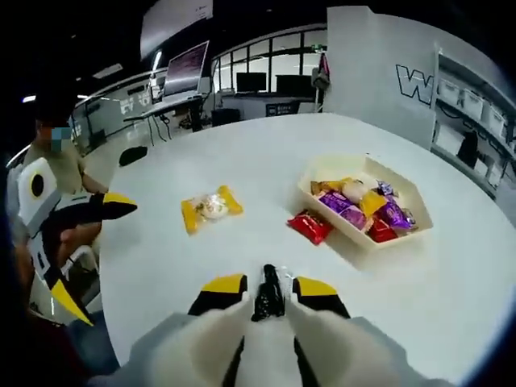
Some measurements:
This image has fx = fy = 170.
Question: The shallow tan tray seen at (323, 168) and the yellow-wrapped snack seen at (208, 207): which is further from the camera?
Answer: The shallow tan tray.

Question: Estimate the physical length of the red sweet seen at (309, 223) from the picture. Measure in mm. Write numbers in words.
Answer: Forty-three millimetres.

Question: the depth at the red sweet seen at (309, 223)? Measure in mm. Write numbers in words.
Answer: One hundred eighty-five millimetres.

